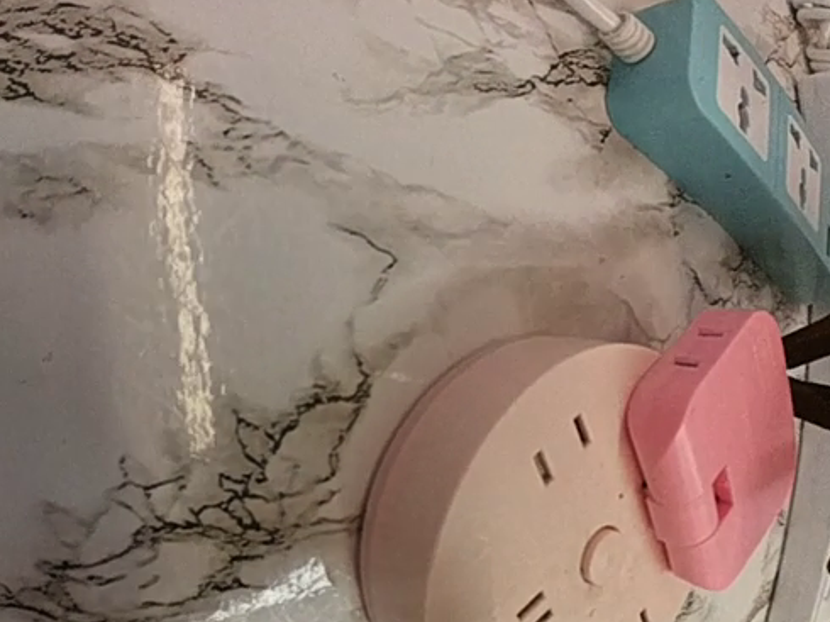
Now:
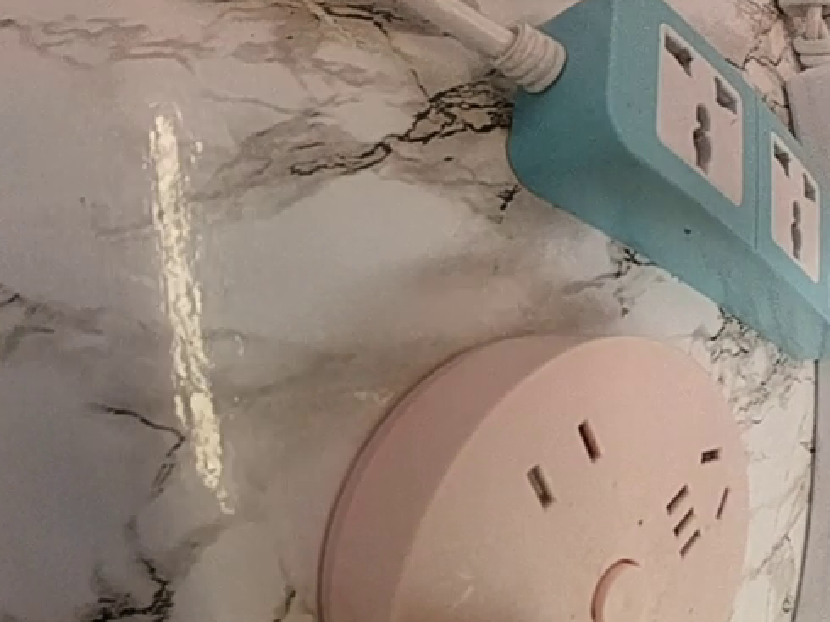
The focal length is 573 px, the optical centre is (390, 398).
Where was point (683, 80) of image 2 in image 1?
[733, 67]
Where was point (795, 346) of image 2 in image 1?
[794, 286]
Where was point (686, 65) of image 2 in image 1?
[735, 57]
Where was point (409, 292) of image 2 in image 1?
[544, 187]
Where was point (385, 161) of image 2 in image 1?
[532, 93]
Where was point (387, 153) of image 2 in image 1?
[533, 88]
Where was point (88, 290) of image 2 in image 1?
[337, 139]
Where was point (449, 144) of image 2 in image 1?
[570, 90]
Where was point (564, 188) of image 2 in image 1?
[645, 133]
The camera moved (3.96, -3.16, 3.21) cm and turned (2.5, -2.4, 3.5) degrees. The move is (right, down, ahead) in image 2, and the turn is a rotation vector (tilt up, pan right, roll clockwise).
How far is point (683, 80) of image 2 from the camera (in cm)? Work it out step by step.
Match in image 1: (733, 67)
Lens distortion: too large to triangulate
Estimated depth ≈ 10.1 cm
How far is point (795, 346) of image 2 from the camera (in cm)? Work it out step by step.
Match in image 1: (794, 286)
Lens distortion: too large to triangulate
Estimated depth ≈ 16.7 cm
